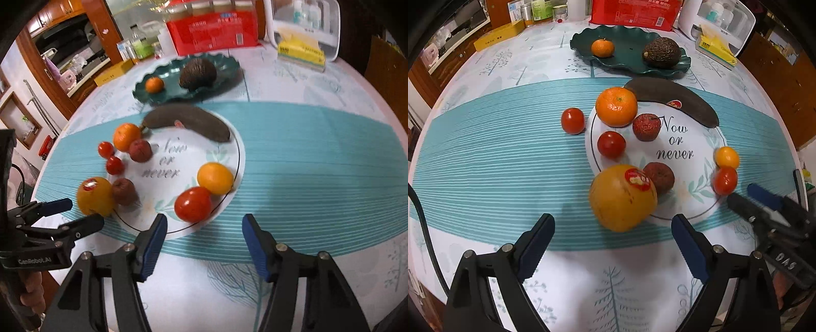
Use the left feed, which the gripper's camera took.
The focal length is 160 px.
### Does the width of the yellow tomato seen at (215, 177) exceed 5 cm? Return a boolean.
false

### please estimate depth for the teal runner seen at (318, 158)
15.6 cm

